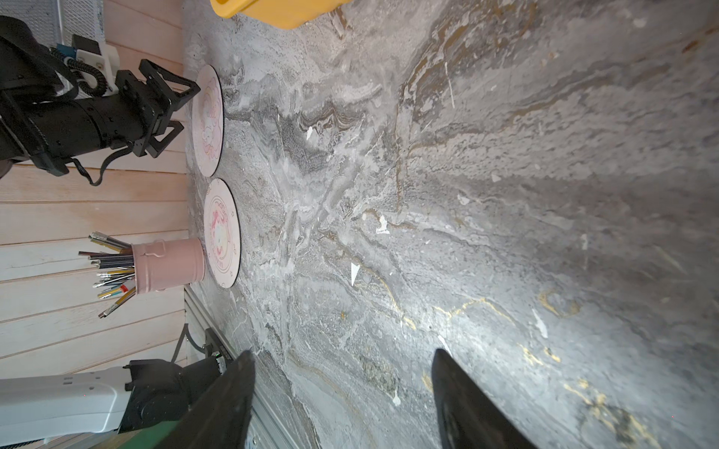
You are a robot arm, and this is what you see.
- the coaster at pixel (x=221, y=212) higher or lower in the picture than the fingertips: higher
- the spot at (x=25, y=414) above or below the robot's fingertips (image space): below
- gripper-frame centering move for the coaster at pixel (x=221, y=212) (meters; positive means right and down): [-0.225, 0.096]
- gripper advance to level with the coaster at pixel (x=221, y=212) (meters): 0.337
